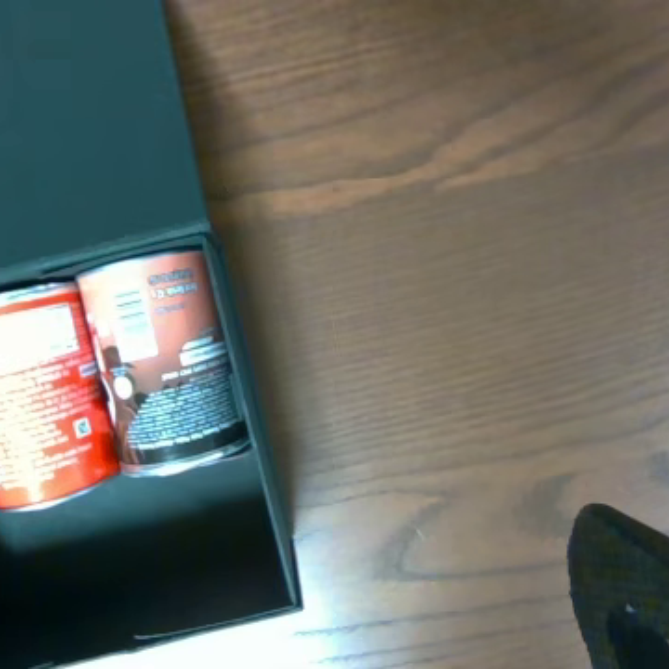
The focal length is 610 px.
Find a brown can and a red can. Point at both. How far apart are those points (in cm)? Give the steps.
Brown can: pixel (164, 359), depth ≈ 27.8 cm
Red can: pixel (19, 342), depth ≈ 27.9 cm
Gap across the image ≈ 6.8 cm
Depth gap = 27.9 − 27.8 = 0.1 cm
Distance = √(gap across the image² + depth gap²) = √(6.8² + 0.1²) = 6.8 cm
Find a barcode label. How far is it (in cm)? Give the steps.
Position in the image: (134, 326)
Edge pixels: (127, 293), (140, 359)
Size in pixels = √((140 − 127)² + (359 − 293)²) = 67 px
Real size ≈ 3.1 cm
Distance = focal length × real size / size in pixels = 610 × 3.1 / 67 = 28.2 cm
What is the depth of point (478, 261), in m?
0.350
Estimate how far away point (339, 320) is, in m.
0.350
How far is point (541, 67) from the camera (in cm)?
34.3
